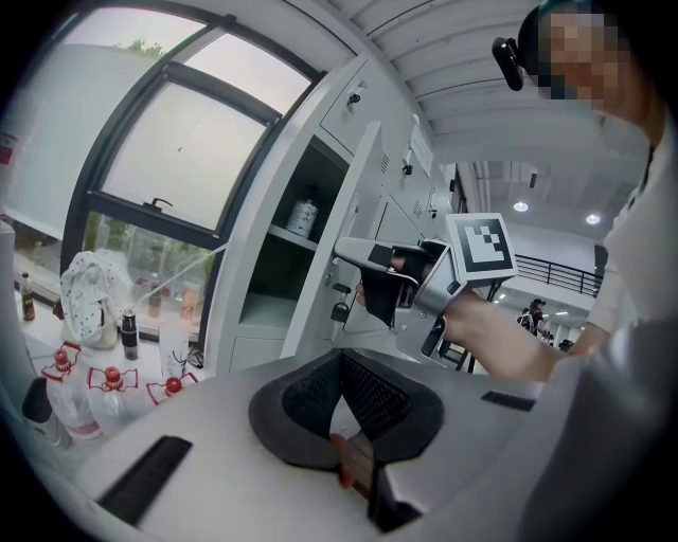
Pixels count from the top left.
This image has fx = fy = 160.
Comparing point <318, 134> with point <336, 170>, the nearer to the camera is point <318, 134>.
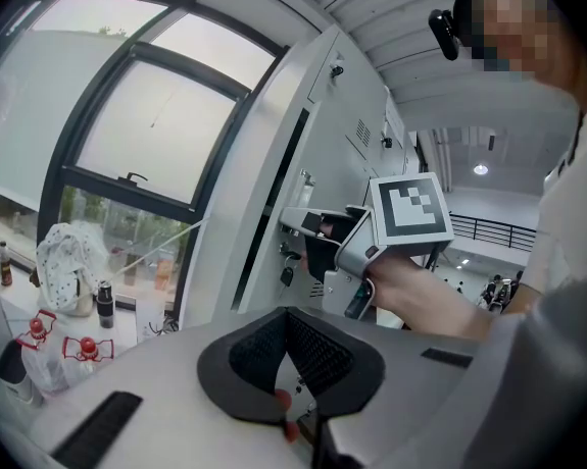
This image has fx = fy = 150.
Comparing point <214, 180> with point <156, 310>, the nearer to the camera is point <156, 310>.
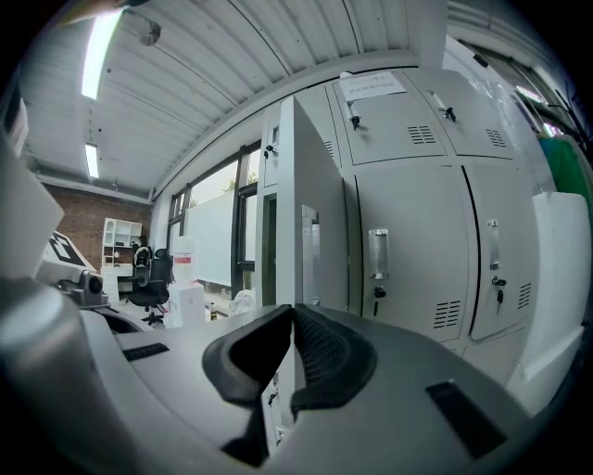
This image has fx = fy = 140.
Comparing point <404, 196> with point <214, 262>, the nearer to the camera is point <404, 196>.
